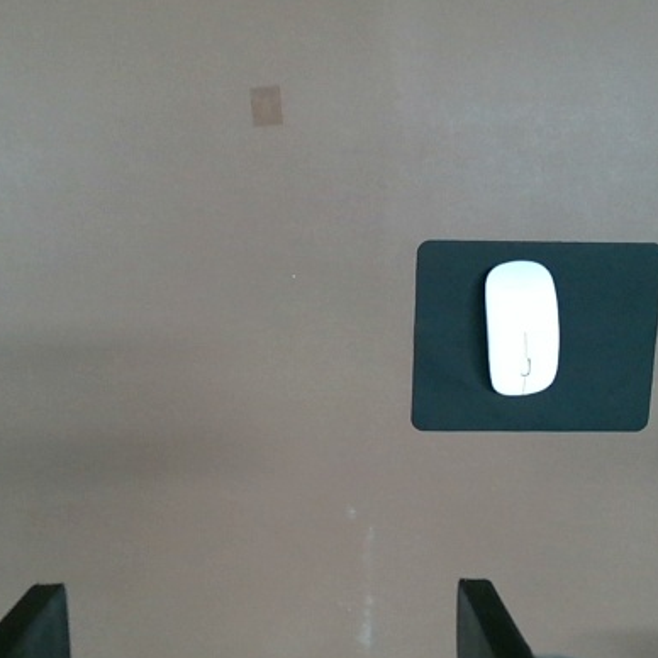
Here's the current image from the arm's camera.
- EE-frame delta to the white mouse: Right: 185 mm / up: 64 mm / forward: 375 mm
